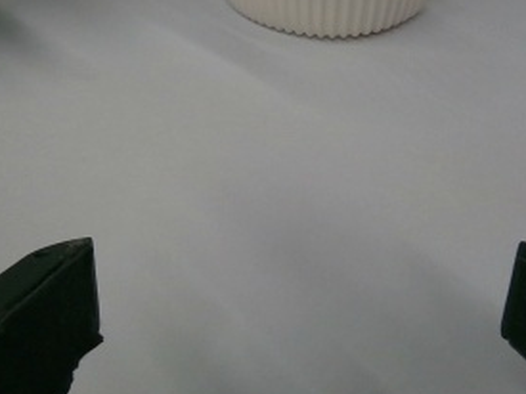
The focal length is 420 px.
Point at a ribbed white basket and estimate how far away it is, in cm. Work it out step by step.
Pixel: (316, 14)
Edge pixels: (243, 14), (414, 14)
Size in the image = 414 − 243 = 171 px
Actual size ≈ 10.8 cm
Depth = focal length × actual size / size in the image = 420 × 10.8 / 171 = 26.5 cm
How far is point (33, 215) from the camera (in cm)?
18.5
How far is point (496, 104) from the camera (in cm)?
20.6
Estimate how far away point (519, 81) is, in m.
0.216
